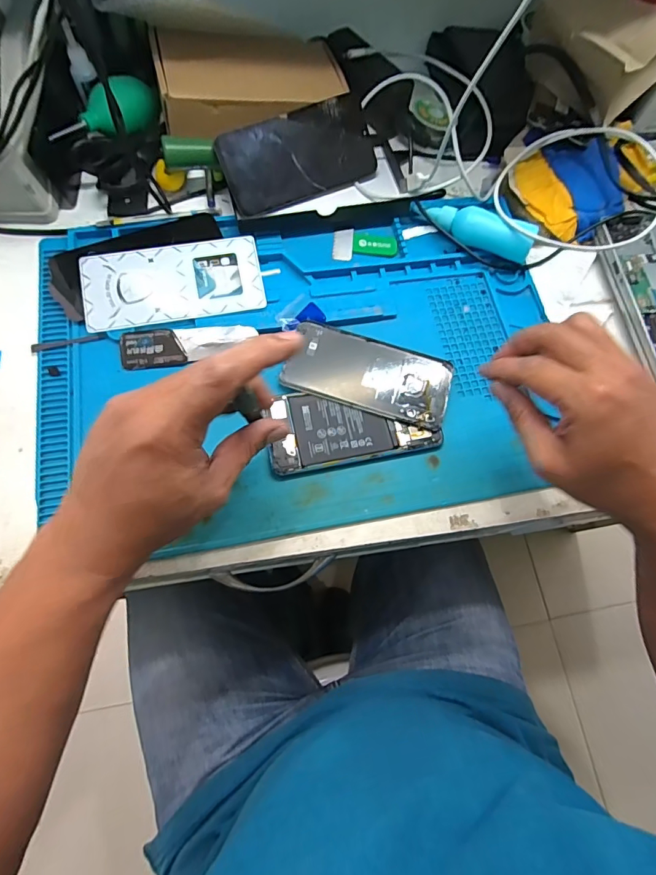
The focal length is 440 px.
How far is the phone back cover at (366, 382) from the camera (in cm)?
39.4
